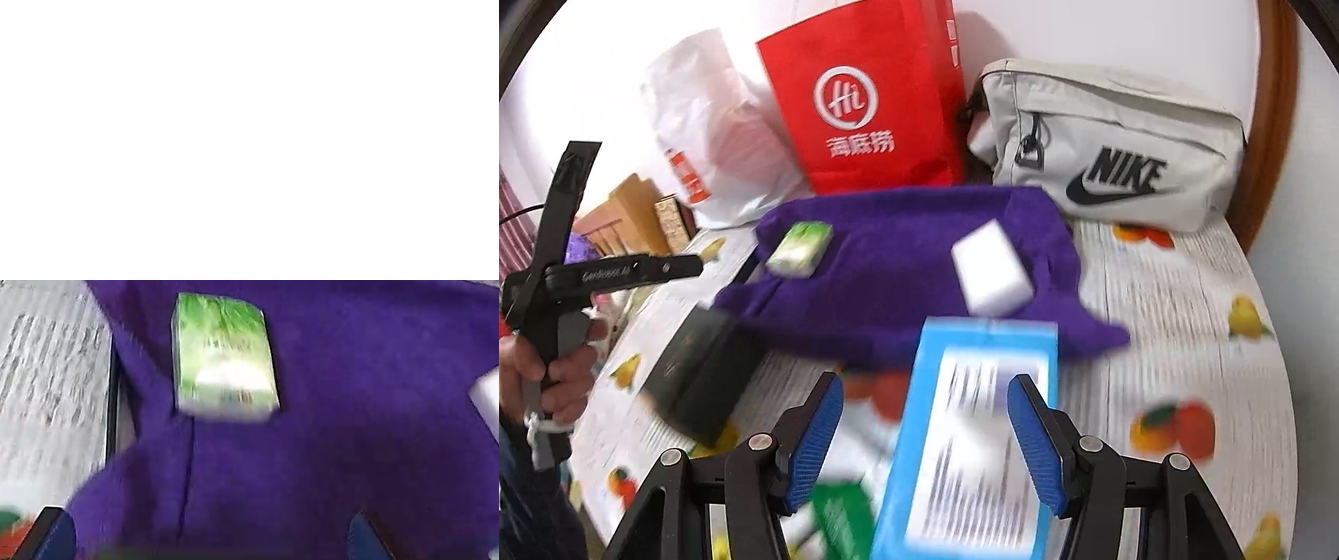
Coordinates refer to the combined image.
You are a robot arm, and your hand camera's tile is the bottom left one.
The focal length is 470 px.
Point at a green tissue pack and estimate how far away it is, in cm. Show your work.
Position in the image: (225, 355)
Edge pixels: (173, 359), (272, 356)
Apparent size = sqrt((272 - 173)**2 + (359 - 356)**2) = 99 px
Actual size ~ 5.7 cm
Distance = focal length * actual size / apparent size = 470 * 5.7 / 99 = 27.1 cm
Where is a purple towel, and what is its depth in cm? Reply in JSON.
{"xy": [343, 444], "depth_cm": 27.0}
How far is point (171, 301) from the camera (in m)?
0.30
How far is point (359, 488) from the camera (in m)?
0.26
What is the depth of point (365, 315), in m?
0.34
